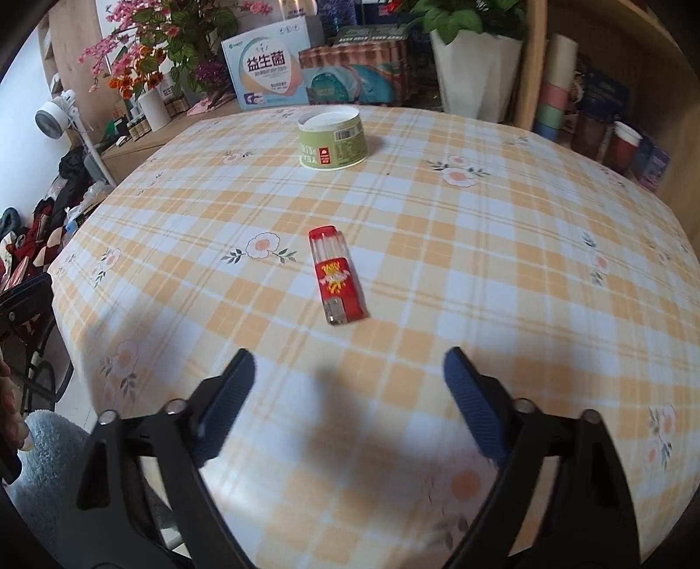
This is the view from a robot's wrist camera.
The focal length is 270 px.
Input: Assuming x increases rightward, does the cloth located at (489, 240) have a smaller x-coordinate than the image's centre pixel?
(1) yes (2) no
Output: 2
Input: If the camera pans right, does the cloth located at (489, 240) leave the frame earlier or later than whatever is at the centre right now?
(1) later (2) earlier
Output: 1
